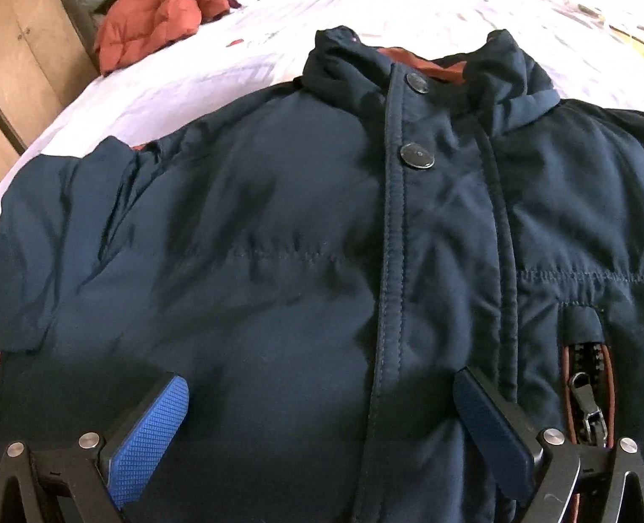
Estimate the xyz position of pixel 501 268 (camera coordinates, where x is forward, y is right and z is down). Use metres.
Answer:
(0.108, 0.085, 0.003)

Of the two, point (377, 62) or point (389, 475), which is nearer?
point (389, 475)

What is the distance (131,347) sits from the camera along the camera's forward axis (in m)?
0.111

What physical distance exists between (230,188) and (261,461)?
13.3 cm

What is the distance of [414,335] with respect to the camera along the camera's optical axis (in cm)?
10.5

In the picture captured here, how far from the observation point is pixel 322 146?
0.141 meters

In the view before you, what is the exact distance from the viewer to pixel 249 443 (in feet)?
0.299

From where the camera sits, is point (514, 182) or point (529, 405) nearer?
point (529, 405)

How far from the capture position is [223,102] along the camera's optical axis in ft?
0.784

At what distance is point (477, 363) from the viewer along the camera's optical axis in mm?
99

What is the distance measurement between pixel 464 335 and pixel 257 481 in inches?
4.20

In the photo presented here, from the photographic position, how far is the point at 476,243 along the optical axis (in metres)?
0.113

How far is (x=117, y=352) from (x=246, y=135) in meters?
0.142

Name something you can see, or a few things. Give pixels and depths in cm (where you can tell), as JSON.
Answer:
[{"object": "jacket", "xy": [280, 267], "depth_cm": 12.5}, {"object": "bed", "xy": [220, 64]}]

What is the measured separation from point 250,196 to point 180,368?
0.301 feet

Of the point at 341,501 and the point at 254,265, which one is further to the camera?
the point at 254,265

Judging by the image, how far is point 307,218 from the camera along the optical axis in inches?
5.01

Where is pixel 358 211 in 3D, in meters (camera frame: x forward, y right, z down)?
(0.126, 0.017, -0.023)
